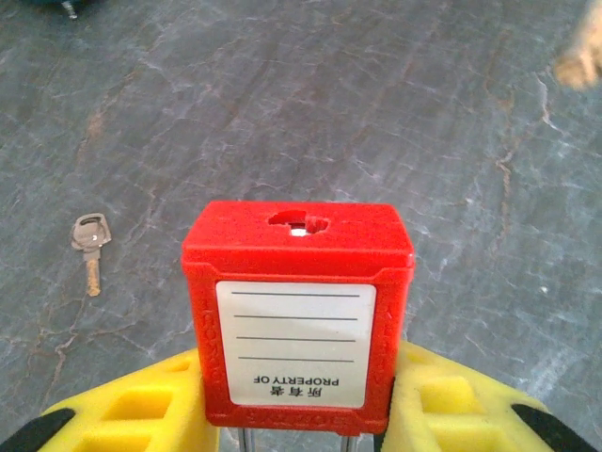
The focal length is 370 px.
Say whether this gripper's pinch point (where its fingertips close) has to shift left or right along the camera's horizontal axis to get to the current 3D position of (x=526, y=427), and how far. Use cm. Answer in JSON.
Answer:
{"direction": "right", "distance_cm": 3.4}

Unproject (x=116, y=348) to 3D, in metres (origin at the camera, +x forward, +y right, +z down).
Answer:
(0.209, -0.103, 0.069)

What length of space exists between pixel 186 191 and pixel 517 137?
219 mm

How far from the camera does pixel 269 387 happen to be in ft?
0.234

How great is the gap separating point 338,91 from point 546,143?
141mm

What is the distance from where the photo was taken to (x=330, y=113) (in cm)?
25.4

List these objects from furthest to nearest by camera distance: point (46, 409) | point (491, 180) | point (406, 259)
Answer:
point (491, 180)
point (46, 409)
point (406, 259)

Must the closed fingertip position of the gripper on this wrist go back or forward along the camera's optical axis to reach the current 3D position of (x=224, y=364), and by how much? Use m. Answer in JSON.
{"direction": "back", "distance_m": 0.024}

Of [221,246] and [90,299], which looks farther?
[90,299]

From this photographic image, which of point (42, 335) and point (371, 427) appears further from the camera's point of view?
point (42, 335)

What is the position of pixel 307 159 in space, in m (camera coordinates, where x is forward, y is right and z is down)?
(0.243, 0.007, -0.044)

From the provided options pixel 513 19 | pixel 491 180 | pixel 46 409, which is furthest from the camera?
pixel 513 19

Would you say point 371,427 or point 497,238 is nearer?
point 371,427

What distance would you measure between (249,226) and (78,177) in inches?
9.04

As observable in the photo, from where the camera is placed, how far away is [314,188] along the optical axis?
236mm

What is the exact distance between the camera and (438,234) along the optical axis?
222mm

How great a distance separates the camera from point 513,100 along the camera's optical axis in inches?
9.82

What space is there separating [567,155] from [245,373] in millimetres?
256

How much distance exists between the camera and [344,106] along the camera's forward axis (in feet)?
0.836

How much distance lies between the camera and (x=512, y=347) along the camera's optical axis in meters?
0.199

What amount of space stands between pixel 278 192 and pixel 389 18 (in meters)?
0.165

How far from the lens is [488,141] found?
0.240 metres

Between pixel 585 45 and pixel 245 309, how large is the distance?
324 millimetres

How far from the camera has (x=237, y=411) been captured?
2.91 inches

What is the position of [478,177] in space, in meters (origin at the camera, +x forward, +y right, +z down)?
(0.232, 0.115, -0.031)

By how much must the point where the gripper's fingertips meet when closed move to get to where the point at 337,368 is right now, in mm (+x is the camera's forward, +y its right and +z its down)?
(-25, 6, -8)

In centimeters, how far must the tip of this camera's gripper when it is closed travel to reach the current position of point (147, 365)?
14.7
